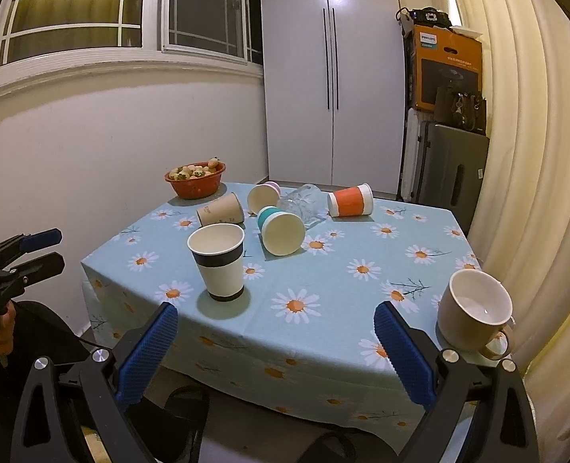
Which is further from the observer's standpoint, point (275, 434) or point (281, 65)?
point (281, 65)

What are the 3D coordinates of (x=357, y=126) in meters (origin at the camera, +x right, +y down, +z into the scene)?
(0.510, -0.729, 1.536)

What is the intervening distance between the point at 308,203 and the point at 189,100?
907 mm

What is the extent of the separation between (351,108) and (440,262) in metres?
1.437

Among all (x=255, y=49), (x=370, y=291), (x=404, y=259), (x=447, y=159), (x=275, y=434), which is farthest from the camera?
(x=255, y=49)

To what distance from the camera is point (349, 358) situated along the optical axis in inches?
9.59

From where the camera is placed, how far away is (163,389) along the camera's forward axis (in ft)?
1.761

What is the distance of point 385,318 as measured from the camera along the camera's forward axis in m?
0.099

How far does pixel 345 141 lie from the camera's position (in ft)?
5.314

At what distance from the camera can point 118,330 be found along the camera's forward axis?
42.3 cm

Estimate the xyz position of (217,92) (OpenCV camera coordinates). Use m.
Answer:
(-0.367, -0.775, 1.169)

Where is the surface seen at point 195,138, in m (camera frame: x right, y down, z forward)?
(-0.440, -0.464, 1.097)

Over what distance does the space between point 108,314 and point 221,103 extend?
122.8 centimetres

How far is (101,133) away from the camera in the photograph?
1.997 ft

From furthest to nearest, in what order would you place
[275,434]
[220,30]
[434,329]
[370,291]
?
[220,30] → [275,434] → [370,291] → [434,329]

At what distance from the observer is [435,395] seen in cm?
5.3

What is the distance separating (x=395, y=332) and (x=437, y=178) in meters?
1.268

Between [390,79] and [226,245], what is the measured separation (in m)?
1.627

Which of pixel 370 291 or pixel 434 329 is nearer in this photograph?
pixel 434 329

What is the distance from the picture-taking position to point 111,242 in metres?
0.468

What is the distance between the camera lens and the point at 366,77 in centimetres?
134.4

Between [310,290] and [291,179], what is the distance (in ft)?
5.352
